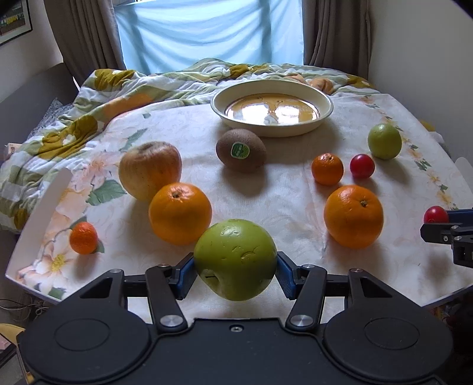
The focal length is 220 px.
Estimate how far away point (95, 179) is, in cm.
28.6
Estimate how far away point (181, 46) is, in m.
1.216
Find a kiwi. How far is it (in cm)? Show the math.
Location: (240, 150)
Edge pixels: (226, 166), (257, 135)
Size in the image = √((257 - 226)² + (166 - 135)²) = 44 px
Actual size ≈ 4.9 cm
Distance from the camera = focal length · actual size / size in the image = 220 · 4.9 / 44 = 24.5 cm
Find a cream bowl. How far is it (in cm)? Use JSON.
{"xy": [229, 95], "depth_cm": 36.7}
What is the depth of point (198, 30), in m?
1.137
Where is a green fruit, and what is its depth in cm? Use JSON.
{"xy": [235, 256], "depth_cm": 11.7}
